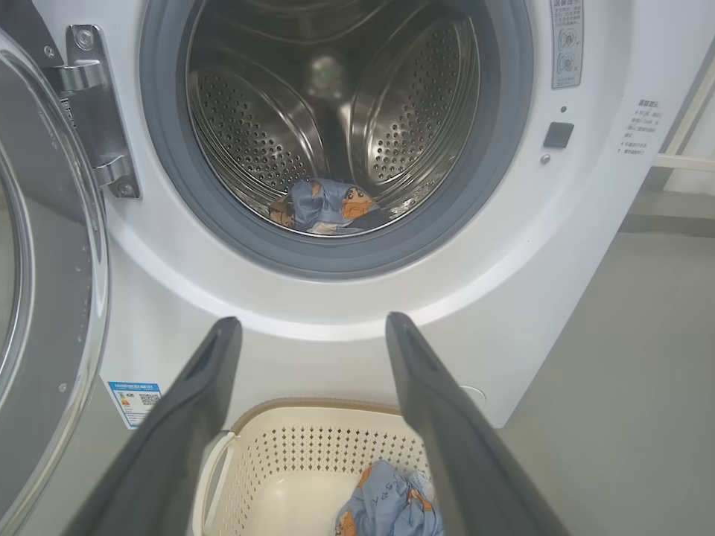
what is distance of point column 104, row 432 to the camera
0.490 m
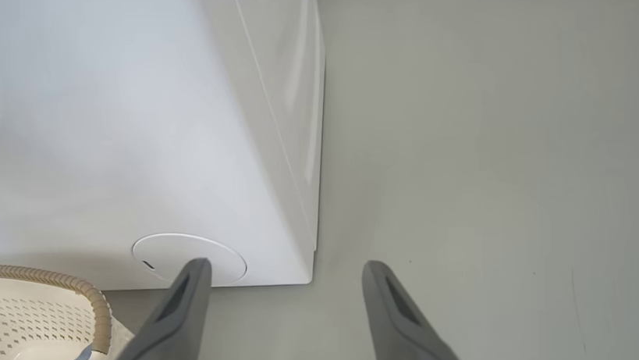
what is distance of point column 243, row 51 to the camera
0.210 m
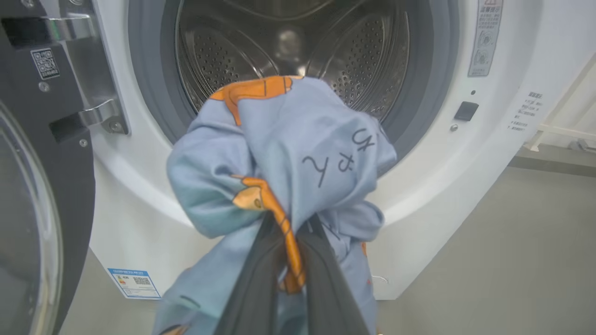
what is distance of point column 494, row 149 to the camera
0.277 m
